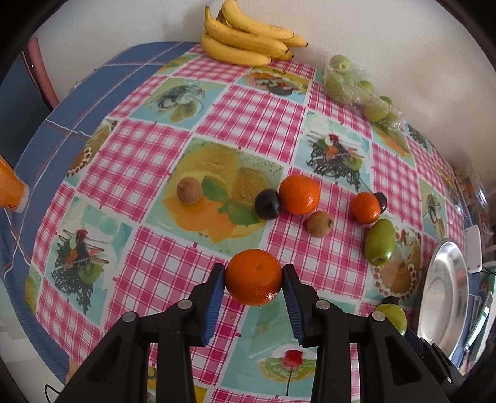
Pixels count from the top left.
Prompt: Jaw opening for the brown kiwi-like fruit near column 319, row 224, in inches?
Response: around 1.0 inches

